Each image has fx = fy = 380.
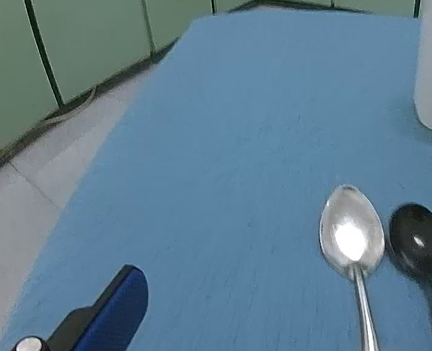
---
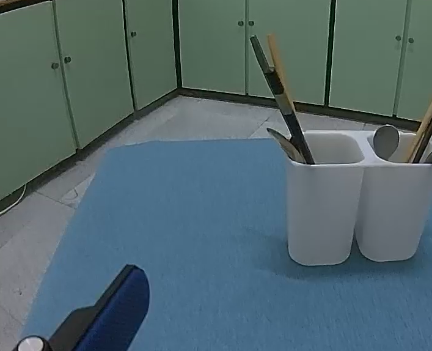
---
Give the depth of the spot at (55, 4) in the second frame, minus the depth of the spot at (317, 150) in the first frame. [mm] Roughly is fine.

1076

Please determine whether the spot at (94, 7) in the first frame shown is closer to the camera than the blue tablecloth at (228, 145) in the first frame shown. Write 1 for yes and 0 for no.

0

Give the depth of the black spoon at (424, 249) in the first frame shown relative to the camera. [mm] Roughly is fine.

182

